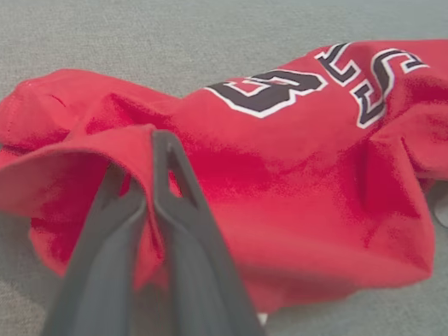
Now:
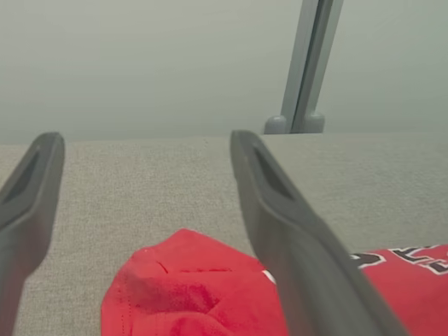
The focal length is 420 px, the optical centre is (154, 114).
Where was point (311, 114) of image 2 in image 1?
out of view
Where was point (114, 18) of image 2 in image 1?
out of view
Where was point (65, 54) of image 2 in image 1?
out of view
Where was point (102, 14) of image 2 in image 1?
out of view
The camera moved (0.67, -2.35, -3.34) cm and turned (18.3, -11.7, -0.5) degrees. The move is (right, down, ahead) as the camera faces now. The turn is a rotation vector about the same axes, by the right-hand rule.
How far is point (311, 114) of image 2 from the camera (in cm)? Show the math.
In image 1: out of view, so can't triangulate
Estimated depth ≈ 79.8 cm
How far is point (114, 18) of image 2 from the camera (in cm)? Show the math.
In image 1: out of view, so can't triangulate
Estimated depth ≈ 65.9 cm
